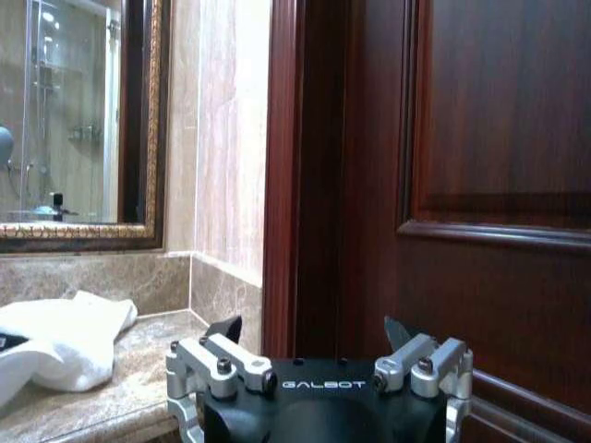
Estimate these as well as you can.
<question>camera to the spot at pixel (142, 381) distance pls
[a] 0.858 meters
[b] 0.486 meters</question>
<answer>[b] 0.486 meters</answer>
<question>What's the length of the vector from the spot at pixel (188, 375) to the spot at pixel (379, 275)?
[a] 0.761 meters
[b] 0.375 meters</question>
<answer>[b] 0.375 meters</answer>
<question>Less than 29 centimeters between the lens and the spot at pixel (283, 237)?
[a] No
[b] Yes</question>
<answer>[a] No</answer>
